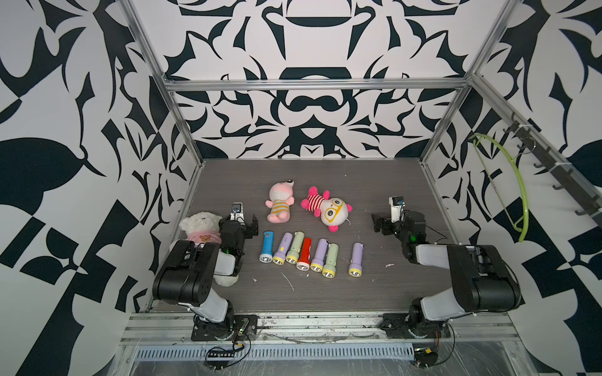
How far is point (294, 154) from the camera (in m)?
1.25
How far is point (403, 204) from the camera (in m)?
0.81
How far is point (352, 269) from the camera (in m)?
0.84
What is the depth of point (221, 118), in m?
1.08
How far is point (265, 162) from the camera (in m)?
1.25
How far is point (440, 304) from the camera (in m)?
0.58
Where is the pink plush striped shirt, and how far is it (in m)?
(282, 196), 0.995 m
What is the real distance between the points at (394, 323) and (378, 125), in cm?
81.4
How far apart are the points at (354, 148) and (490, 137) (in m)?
0.56
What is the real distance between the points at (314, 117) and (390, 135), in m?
0.39
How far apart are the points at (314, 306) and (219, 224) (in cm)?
43.7
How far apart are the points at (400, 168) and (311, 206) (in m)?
0.56
